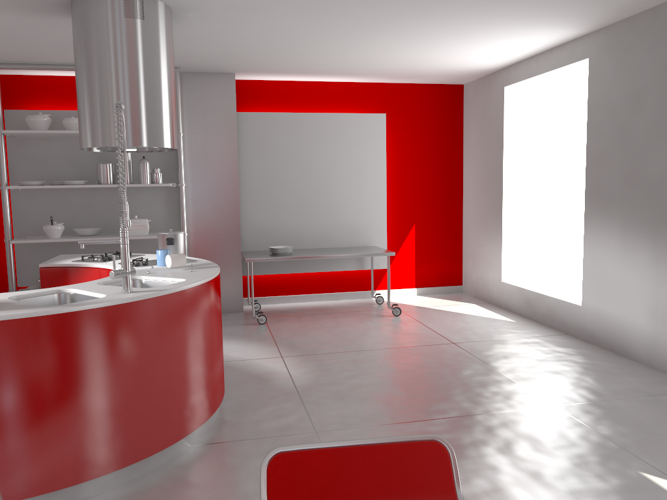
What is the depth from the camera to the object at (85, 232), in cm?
586.0
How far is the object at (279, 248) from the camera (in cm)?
607.8
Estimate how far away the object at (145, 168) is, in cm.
569.8
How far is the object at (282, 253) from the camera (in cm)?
608.4
